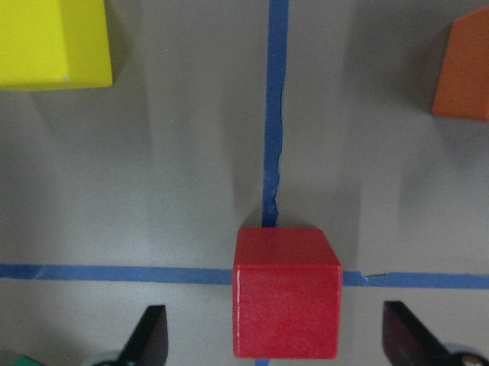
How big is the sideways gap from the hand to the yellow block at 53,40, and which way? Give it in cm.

Left by 8.7 centimetres

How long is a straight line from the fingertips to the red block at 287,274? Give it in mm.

About 19 millimetres

